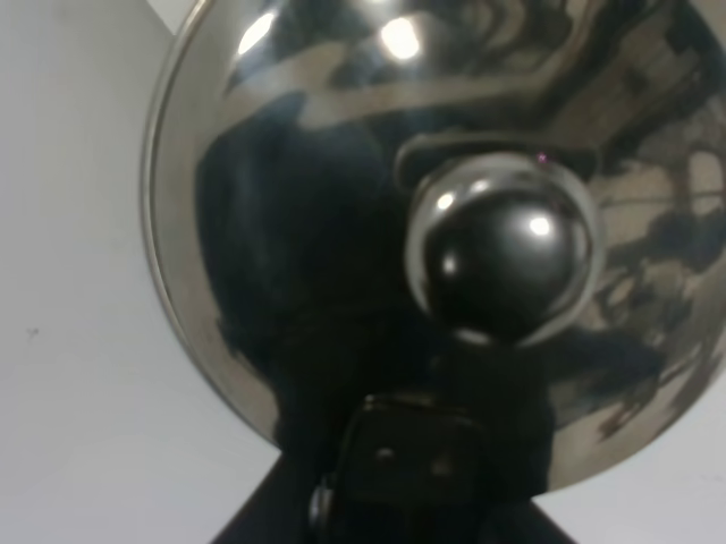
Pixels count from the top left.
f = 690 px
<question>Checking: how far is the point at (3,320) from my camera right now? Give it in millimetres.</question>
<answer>328 millimetres.</answer>
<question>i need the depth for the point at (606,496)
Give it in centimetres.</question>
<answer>32.8 centimetres.</answer>
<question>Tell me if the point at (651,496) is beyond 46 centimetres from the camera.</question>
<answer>No.</answer>
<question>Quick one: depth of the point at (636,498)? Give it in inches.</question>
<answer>12.4 inches.</answer>
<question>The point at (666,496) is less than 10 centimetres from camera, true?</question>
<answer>No.</answer>
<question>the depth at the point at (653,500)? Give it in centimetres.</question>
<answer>30.9 centimetres.</answer>
